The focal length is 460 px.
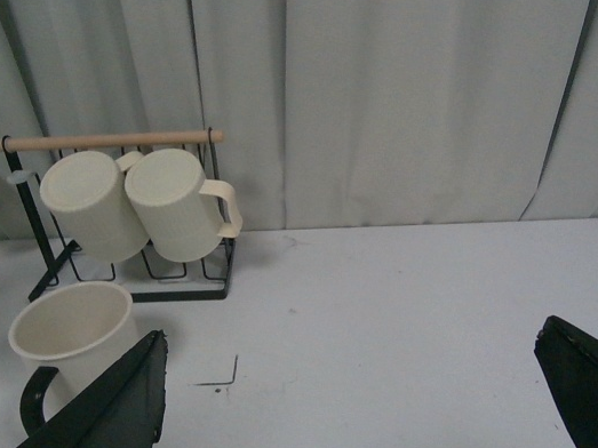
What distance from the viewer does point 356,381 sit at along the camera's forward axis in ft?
1.365

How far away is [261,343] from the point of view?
46.0 centimetres

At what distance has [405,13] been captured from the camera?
1.565 ft

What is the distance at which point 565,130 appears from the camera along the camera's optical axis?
1.836 feet

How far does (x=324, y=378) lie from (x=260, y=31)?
0.357 meters

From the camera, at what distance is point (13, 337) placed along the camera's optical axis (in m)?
0.343

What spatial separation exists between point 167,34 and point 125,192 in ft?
0.560

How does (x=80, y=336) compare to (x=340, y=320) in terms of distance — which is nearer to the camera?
(x=80, y=336)

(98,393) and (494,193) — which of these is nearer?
(98,393)

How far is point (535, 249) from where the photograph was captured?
595 mm

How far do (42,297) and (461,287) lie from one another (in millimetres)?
435

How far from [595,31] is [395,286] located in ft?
1.154

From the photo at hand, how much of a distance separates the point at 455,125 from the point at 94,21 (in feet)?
1.381

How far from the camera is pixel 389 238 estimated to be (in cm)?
62.8

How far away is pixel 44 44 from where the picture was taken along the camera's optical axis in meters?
0.486

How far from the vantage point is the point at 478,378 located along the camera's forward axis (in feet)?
1.359

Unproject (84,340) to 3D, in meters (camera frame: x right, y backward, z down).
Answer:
(-0.204, -0.427, 0.110)

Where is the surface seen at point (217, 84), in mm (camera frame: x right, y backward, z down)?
(-90, -505, -155)

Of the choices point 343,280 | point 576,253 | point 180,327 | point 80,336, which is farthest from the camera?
point 576,253

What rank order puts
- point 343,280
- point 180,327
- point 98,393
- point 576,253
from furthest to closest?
point 576,253, point 343,280, point 180,327, point 98,393

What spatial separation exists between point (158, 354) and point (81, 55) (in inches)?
19.05

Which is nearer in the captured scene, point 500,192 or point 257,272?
point 257,272

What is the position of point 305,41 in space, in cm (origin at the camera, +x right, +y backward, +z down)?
(0.7, -48.4, -19.3)
